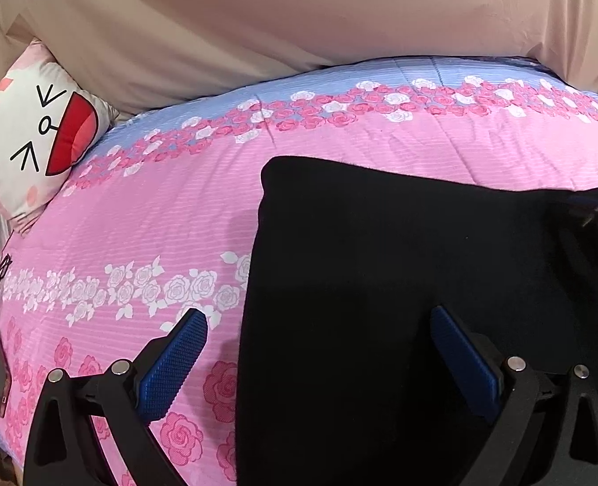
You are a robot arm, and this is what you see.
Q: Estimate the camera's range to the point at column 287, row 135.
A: 30.9 cm
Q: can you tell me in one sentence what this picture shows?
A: a gripper with two blue-padded fingers is over a piece of black fabric lying on a pink floral bed cover, with a cartoon-face pillow in the corner.
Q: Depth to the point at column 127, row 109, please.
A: 48.9 cm
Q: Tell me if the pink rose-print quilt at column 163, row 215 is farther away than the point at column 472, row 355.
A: yes
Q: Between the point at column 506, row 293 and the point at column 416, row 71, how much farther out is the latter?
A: 26.9 cm
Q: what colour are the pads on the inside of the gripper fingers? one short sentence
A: the pads are dark blue.
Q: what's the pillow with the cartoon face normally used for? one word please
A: resting
